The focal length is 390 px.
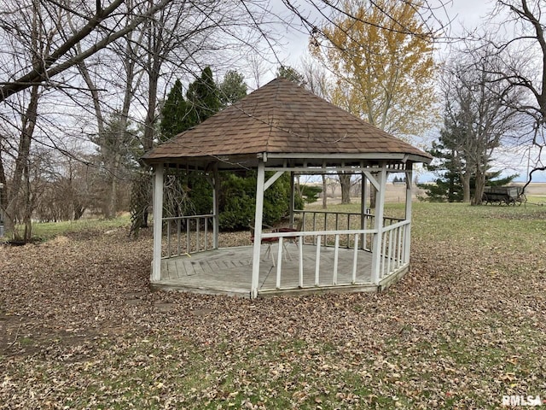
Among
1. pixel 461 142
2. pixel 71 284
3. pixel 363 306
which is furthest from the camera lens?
pixel 461 142

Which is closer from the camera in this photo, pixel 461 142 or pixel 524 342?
pixel 524 342

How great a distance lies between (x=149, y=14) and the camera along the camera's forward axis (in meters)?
4.25

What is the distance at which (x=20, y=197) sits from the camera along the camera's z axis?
38.0 feet

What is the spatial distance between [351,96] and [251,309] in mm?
16831

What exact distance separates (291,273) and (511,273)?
13.3 ft

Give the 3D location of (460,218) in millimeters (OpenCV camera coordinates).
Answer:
(7214, 509, 15133)

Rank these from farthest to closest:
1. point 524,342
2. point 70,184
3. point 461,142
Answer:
point 461,142 → point 70,184 → point 524,342

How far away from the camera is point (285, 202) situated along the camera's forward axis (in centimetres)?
1406

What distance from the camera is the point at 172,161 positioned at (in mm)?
6344

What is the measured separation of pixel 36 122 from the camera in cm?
405

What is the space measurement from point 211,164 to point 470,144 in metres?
22.8

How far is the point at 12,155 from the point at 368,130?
4.85 metres

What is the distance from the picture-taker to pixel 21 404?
3074 mm

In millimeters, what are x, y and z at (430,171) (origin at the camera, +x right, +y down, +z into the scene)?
(12478, -2671, 31141)

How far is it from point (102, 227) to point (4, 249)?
4.37 m

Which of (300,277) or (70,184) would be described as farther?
(70,184)

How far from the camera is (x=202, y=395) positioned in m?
3.21

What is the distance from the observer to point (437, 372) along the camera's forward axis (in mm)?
3512

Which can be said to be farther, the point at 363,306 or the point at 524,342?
the point at 363,306

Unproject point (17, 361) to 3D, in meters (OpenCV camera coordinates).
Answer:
(-2.50, 1.53, 3.84)

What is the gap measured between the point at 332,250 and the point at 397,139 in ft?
10.9

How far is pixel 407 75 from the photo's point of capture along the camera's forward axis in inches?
741
